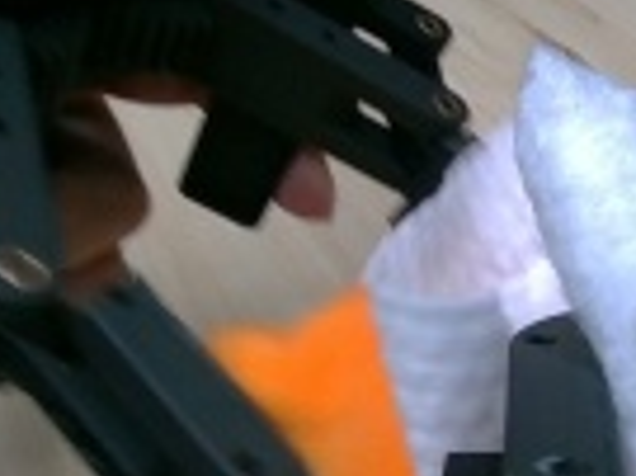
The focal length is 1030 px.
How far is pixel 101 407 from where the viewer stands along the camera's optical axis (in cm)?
13.4

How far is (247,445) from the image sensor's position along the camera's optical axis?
12.7 cm

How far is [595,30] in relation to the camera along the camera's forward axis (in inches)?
15.81

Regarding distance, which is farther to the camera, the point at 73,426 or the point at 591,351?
the point at 73,426

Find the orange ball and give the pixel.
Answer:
[327, 440]

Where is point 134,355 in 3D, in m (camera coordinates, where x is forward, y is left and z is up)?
(0.131, 0.021, -0.015)

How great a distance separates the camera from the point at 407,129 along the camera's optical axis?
0.190 m

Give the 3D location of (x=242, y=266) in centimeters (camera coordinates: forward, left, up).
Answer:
(33.2, 2.2, -0.9)

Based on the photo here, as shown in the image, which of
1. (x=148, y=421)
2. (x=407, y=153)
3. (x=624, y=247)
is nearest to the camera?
(x=624, y=247)

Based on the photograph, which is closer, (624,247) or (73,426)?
(624,247)

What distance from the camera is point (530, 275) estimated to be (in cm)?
11.0

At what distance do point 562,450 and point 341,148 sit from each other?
12.3cm

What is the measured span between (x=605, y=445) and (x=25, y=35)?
0.388 feet

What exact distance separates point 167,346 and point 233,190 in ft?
0.270

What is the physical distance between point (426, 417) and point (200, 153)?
0.113m

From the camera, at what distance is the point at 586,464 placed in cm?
7.3

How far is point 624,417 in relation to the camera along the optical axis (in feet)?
0.273

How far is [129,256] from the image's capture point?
0.349 meters
